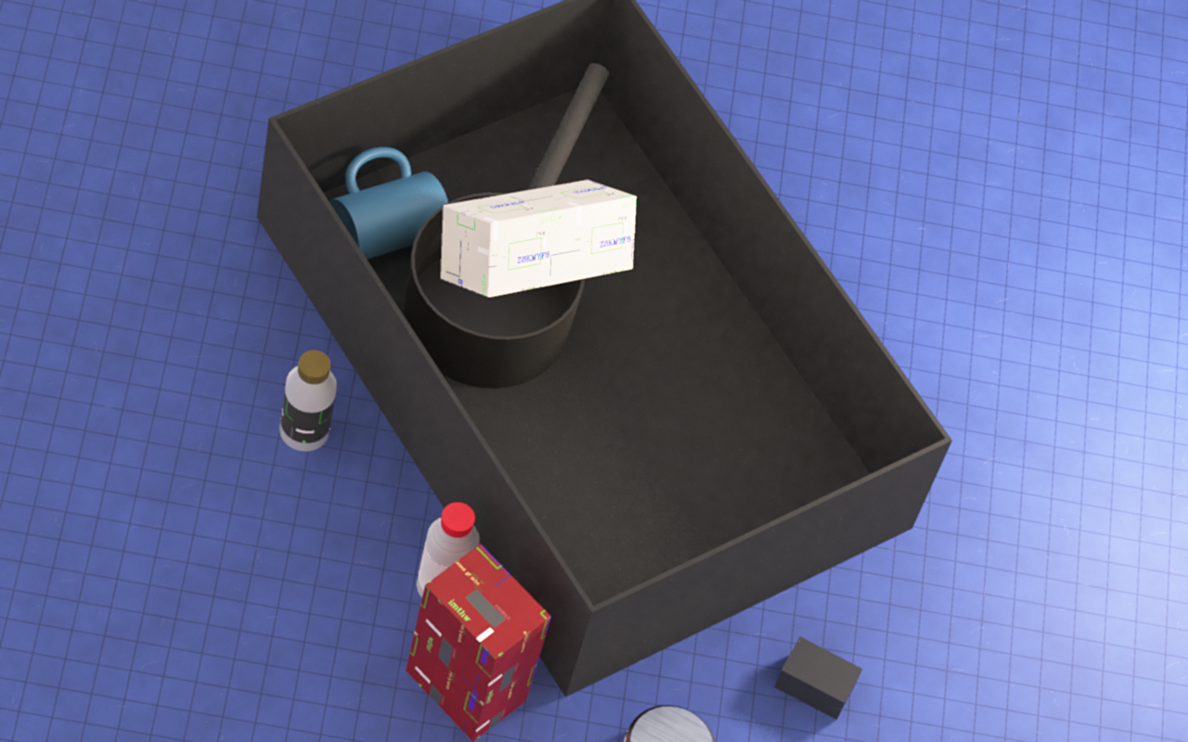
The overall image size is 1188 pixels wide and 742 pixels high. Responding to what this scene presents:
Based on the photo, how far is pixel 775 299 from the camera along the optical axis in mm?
3552

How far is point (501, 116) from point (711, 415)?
0.399 m

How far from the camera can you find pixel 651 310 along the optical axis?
11.757ft

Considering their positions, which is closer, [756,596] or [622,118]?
[756,596]

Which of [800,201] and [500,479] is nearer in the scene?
[500,479]

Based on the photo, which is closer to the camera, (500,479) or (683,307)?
(500,479)

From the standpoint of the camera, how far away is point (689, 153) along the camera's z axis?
11.789ft

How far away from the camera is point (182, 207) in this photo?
3.570 meters

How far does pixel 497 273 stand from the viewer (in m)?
3.333

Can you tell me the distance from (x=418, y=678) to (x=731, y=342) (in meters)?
0.504

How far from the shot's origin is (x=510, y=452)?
11.393ft

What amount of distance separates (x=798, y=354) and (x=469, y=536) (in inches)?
17.59

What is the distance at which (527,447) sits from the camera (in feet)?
11.412

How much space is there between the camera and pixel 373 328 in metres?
3.408

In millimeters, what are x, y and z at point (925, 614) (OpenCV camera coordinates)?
(319, 235, 3449)

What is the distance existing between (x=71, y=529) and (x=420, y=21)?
706 mm

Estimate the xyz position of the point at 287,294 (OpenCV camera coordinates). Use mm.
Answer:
(-303, -76, 3534)
